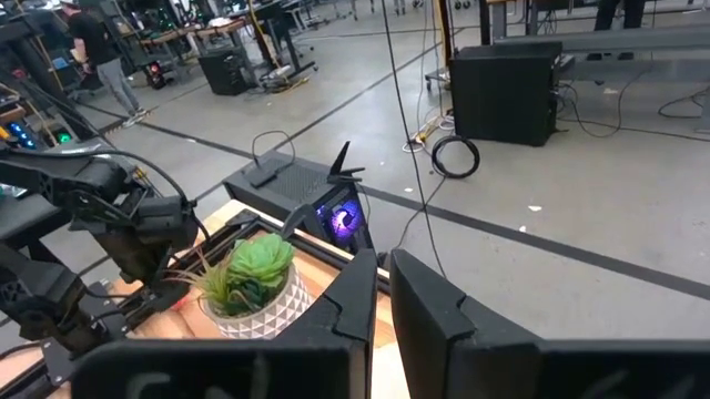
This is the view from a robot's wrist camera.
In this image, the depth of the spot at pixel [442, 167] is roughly 2.291 m.
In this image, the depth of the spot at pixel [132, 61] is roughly 5.265 m.
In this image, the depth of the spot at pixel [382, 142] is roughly 2.901 m.
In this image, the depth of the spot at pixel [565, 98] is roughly 2.578 m.
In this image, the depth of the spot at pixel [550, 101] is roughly 2.166 m.
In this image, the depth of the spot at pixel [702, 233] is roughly 1.504 m.
